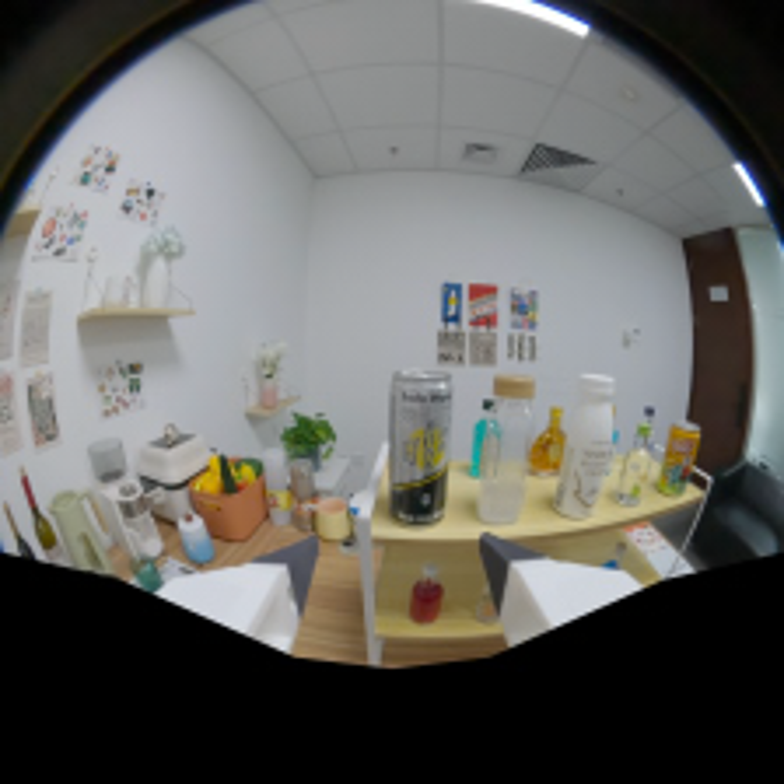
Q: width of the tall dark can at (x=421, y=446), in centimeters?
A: 4.8 centimeters
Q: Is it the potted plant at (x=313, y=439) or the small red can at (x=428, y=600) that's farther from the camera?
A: the potted plant
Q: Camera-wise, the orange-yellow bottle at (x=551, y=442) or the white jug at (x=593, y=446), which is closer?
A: the white jug
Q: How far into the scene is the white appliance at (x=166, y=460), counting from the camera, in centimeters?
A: 60.9 centimeters
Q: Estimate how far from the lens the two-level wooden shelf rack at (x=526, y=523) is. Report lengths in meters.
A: 0.266 meters
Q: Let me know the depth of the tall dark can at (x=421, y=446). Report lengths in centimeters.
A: 25.1 centimeters
